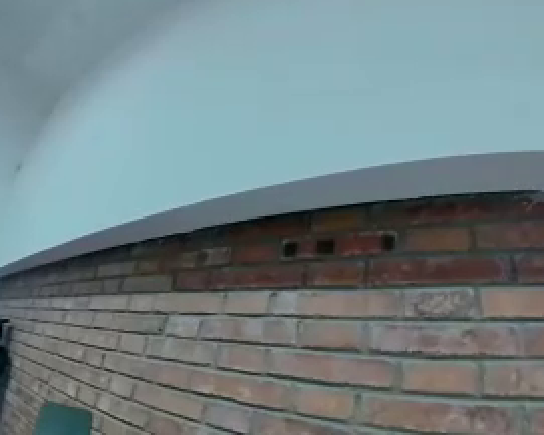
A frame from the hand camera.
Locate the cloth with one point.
I can't see the cloth here.
Could you estimate how far the brick wall at column 516, row 379 is from the camera?
31.9 centimetres.
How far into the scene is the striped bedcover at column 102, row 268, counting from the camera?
I can't spot any striped bedcover.
